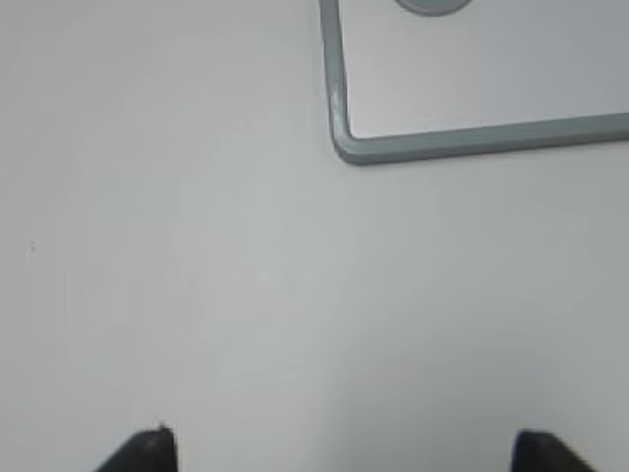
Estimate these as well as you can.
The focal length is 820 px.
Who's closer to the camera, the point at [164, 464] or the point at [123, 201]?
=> point at [164, 464]
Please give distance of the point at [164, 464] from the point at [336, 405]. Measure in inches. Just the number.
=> 8.5
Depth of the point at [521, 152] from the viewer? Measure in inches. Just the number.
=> 13.1
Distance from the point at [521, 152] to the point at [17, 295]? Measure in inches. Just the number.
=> 8.4
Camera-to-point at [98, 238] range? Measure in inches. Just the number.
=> 13.4
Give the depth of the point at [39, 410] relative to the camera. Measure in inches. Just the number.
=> 13.0
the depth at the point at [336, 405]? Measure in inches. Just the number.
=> 12.6
